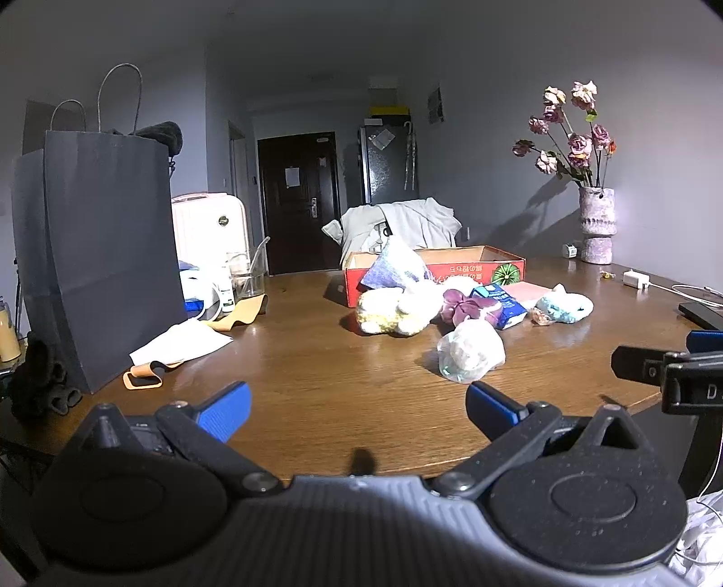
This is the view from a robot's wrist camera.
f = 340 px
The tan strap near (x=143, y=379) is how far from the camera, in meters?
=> 0.348 meters
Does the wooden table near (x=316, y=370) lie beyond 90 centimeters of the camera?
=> no
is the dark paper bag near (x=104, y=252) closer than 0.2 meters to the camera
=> no
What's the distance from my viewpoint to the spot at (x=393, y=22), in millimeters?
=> 2392 millimeters
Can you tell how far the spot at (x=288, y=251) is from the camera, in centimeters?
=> 517.2 centimeters
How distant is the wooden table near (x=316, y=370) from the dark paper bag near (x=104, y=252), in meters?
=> 0.323 meters
